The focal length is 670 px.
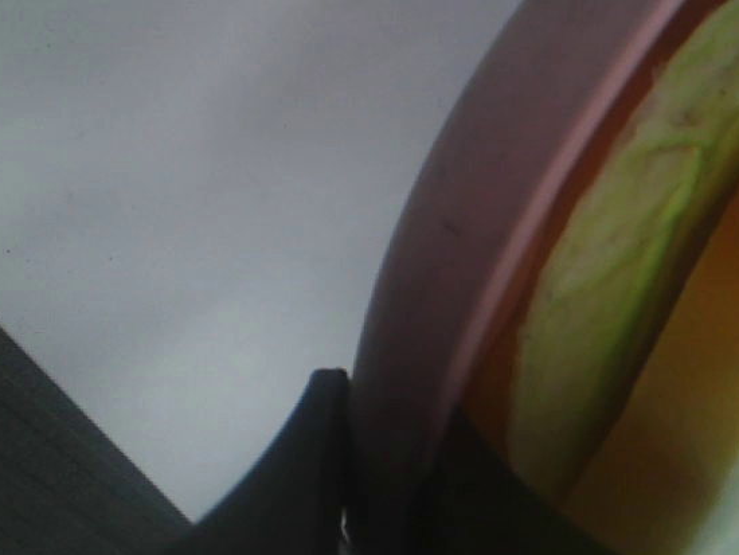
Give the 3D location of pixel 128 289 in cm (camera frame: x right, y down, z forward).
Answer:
(-9.2, 0.4, 25.8)

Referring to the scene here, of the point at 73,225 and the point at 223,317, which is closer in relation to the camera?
the point at 73,225

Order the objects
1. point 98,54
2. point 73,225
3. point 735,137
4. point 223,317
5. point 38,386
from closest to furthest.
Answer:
point 735,137
point 98,54
point 73,225
point 38,386
point 223,317

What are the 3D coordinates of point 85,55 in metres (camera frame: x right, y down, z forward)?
(-0.089, -0.069, 0.208)

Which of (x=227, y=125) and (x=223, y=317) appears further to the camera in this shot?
(x=223, y=317)

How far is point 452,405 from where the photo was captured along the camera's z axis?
0.081m

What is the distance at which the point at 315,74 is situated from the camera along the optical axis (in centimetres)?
25.3

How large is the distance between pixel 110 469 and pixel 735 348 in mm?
268

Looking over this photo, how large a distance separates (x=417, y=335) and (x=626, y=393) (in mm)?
50

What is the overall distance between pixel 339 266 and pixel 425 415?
9.02 inches

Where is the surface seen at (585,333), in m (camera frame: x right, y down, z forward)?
(0.034, 0.009, 0.107)

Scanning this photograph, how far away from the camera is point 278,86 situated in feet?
0.811

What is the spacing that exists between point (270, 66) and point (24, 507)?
0.206 m

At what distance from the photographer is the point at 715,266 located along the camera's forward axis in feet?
0.335

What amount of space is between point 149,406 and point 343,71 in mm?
163

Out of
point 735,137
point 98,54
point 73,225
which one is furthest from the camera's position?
point 73,225

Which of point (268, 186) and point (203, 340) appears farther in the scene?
point (203, 340)

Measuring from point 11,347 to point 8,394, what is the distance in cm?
2.1

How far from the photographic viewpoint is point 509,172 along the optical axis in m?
0.072

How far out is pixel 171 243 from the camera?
0.257m

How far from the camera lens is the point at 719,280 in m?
0.102

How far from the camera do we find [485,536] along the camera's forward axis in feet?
0.229

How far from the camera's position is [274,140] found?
25.8cm
